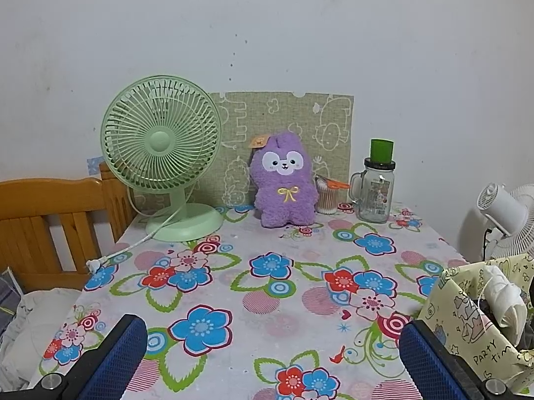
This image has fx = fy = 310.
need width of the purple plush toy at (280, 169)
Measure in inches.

4.8 in

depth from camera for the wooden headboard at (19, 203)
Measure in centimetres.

64.2 cm

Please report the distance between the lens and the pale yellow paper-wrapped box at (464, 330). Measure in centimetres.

25.9 cm

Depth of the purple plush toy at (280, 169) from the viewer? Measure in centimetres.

63.9 cm

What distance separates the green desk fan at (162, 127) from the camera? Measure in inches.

17.9 in

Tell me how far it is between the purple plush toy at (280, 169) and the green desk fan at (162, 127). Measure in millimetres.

273 mm

